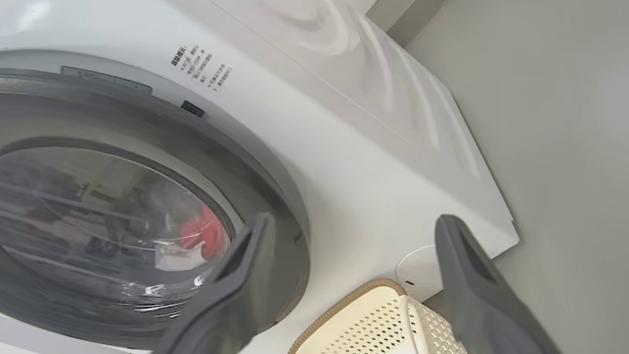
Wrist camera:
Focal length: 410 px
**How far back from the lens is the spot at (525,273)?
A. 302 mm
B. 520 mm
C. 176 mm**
B

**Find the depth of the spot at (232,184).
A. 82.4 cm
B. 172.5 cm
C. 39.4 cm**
C

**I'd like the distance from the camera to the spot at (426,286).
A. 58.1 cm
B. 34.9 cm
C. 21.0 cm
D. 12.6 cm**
A

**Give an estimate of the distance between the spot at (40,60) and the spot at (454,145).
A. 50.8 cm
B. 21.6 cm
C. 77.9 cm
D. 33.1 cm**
A

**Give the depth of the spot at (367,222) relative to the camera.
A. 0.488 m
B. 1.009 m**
A

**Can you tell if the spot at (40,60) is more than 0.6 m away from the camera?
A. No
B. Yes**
A

